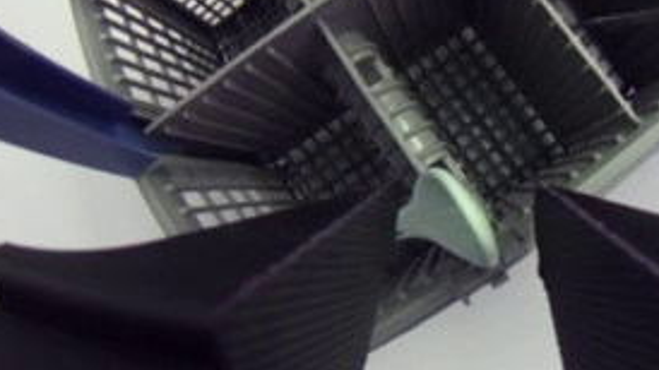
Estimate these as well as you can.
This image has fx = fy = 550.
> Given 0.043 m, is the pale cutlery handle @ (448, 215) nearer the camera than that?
No.
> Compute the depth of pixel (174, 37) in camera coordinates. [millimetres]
Maybe 204 mm.
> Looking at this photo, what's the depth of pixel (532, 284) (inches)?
Somewhere near 9.0 in.
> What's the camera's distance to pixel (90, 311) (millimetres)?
It's about 48 mm away.
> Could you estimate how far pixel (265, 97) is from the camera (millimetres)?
Somewhere near 163 mm.
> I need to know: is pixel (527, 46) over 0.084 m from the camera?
Yes.
